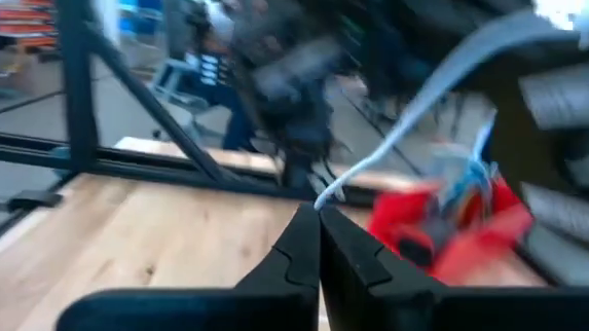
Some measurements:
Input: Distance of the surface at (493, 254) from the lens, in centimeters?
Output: Approximately 50.2 cm
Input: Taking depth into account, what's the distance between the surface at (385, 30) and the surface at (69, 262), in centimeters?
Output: Approximately 38.6 cm
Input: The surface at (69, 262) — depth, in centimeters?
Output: Approximately 35.2 cm
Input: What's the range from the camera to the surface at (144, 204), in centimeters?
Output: Approximately 47.8 cm
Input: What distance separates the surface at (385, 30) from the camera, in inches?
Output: Approximately 5.9 in
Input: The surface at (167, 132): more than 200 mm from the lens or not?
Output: Yes
